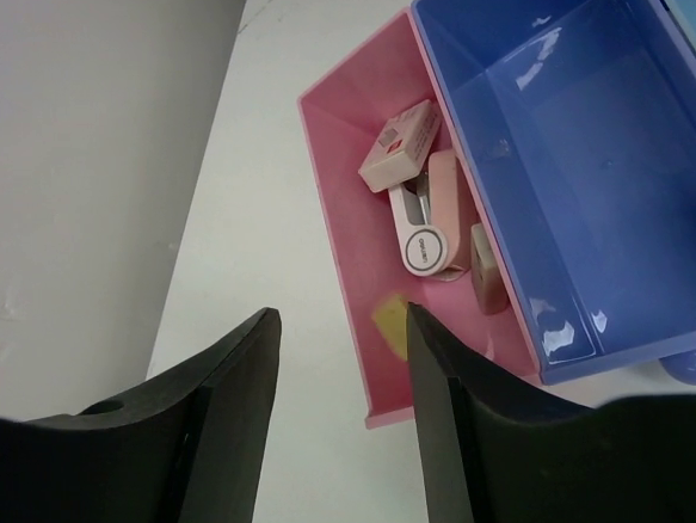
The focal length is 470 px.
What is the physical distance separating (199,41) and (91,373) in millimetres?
348

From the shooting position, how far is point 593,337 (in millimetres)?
202

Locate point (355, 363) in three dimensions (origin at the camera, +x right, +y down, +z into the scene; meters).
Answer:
(0.005, 0.063, 0.292)

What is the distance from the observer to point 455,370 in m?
0.090

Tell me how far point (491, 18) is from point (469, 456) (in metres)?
0.212

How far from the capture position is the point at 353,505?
0.279 meters

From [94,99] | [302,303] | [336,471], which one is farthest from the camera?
[94,99]

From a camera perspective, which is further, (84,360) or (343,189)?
(84,360)

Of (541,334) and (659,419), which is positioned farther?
(541,334)

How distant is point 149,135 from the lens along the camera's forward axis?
1.507 feet

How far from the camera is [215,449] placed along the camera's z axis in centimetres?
8.4

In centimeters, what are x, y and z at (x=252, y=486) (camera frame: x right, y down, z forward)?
(-2.2, 5.3, 11.1)

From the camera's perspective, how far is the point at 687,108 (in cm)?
18.8

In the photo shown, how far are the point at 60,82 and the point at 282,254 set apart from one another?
246mm

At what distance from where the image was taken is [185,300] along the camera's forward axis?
1.415 feet

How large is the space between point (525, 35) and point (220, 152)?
0.928ft

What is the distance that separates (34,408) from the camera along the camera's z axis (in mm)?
441

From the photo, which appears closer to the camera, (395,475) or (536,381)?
(536,381)

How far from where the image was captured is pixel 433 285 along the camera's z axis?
0.837 feet

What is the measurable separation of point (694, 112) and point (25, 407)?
0.536 m

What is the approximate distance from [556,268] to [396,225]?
0.080m

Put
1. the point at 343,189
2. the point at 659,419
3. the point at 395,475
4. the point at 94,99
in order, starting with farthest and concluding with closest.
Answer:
1. the point at 94,99
2. the point at 395,475
3. the point at 343,189
4. the point at 659,419

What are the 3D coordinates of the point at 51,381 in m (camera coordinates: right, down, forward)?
(-0.278, 0.113, 0.446)
